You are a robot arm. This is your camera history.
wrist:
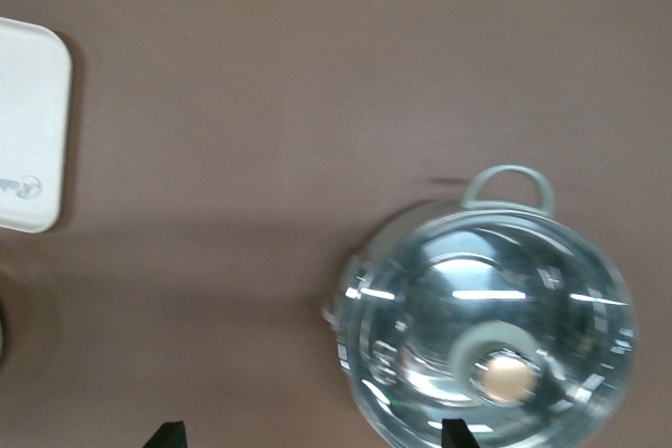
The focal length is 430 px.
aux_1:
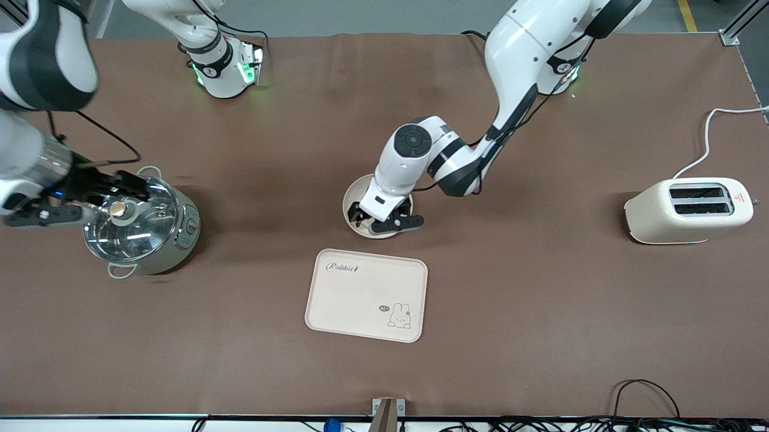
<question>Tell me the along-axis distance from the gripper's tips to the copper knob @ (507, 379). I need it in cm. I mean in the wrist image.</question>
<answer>14.8 centimetres</answer>
